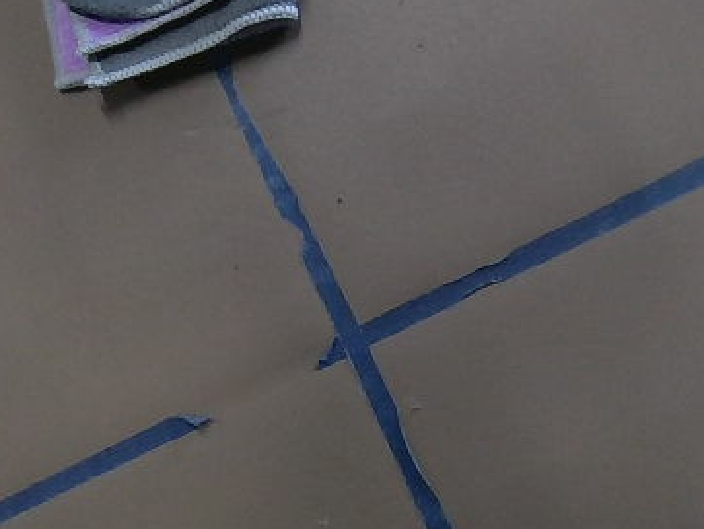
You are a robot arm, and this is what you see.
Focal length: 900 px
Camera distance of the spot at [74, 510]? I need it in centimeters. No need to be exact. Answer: 40 centimeters
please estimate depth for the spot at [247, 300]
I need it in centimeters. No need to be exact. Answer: 40 centimeters
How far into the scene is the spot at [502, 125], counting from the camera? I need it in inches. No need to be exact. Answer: 15 inches
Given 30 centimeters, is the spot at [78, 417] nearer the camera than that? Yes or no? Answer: No
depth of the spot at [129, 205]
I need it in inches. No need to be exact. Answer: 16 inches
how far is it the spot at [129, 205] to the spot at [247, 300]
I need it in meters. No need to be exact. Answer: 0.07 meters
